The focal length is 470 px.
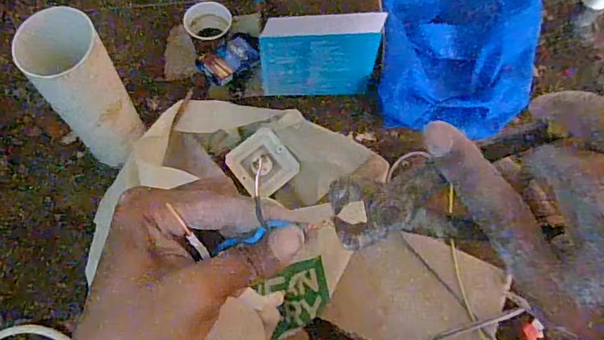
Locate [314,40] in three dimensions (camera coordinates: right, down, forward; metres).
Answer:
(0.015, -0.193, 0.686)

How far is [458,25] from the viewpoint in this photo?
783mm

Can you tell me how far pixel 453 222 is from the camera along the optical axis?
0.244m

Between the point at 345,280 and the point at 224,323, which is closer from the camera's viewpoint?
the point at 224,323

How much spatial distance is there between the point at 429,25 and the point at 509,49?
0.411 feet

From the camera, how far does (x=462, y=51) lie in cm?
77.7

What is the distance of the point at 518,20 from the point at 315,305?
547mm

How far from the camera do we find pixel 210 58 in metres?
0.700

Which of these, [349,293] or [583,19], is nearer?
[349,293]

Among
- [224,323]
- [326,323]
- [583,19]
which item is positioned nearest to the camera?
[224,323]

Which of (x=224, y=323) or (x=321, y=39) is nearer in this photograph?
(x=224, y=323)

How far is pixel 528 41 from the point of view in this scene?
794 mm

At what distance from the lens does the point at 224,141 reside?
2.270 feet

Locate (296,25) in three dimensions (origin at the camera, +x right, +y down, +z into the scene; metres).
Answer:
(-0.011, -0.212, 0.669)

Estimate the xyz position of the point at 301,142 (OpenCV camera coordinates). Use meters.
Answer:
(-0.005, -0.043, 0.702)

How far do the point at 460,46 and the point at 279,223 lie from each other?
64.5cm

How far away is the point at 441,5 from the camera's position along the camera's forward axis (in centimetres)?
78.8

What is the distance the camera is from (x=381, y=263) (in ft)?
2.285

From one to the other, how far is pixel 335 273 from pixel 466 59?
410mm

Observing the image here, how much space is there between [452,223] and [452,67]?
59.3cm

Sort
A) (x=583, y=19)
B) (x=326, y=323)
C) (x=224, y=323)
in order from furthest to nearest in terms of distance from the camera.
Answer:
(x=583, y=19) → (x=326, y=323) → (x=224, y=323)

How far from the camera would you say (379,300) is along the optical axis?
0.688 metres

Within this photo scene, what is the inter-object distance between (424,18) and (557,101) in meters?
0.613
